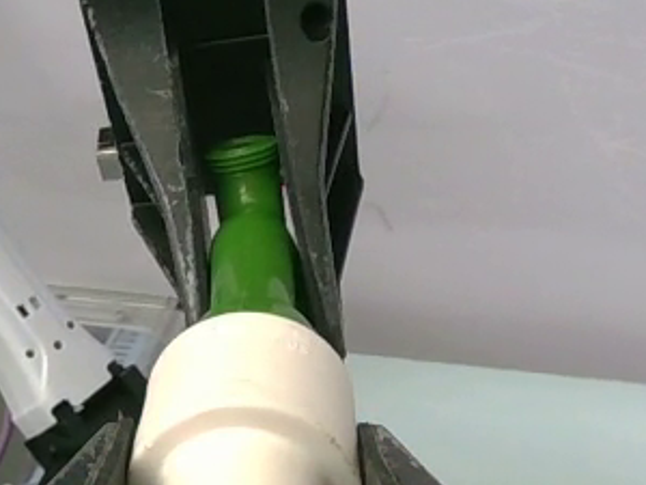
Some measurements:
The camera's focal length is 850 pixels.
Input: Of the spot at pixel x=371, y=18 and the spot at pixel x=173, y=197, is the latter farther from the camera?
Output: No
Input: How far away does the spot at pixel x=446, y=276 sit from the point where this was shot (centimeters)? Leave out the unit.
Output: 79.8
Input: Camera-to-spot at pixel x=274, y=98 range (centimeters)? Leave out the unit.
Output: 21.6
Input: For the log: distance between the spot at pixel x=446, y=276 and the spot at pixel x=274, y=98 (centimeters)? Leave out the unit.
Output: 60.0
